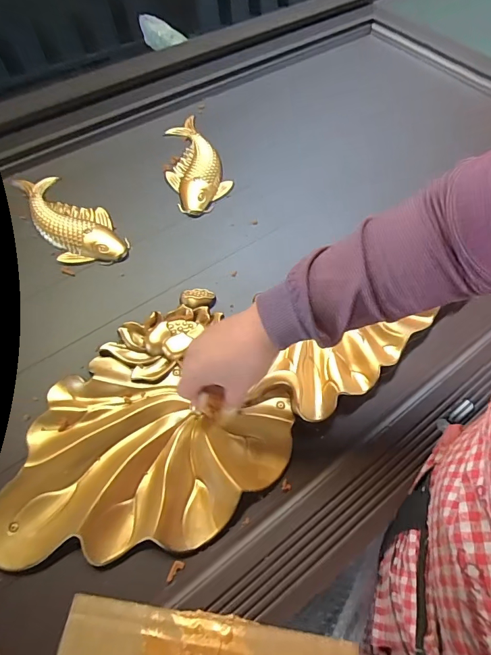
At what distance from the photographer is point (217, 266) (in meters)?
0.624

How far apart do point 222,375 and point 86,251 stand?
1.184 feet

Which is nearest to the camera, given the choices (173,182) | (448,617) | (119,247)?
(448,617)

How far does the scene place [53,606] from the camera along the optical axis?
0.400m

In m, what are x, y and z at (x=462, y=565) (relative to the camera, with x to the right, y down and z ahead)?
(0.131, 0.144, 0.245)

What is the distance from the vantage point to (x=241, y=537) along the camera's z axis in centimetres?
42.6

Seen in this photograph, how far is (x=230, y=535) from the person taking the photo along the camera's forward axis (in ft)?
1.417

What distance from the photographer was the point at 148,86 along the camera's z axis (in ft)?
2.759

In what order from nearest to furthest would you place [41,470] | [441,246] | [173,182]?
[441,246], [41,470], [173,182]

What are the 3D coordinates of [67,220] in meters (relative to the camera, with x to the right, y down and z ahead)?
(-0.296, -0.179, 0.670)

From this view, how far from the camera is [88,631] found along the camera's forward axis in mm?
225

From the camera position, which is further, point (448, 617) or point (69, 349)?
point (69, 349)

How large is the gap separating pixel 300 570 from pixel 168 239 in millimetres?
498

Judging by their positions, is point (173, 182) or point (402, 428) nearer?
point (402, 428)

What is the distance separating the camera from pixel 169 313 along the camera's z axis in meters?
0.565

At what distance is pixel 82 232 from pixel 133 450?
1.215 feet

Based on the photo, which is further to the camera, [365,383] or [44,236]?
[44,236]

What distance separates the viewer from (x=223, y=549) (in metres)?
0.421

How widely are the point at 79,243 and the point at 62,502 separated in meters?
0.388

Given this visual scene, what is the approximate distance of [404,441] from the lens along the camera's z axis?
1.548 ft

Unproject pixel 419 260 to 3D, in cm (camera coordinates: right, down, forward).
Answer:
(14.6, -5.6, 33.8)

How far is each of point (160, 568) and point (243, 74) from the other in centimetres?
96.7

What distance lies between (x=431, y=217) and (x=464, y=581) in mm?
255
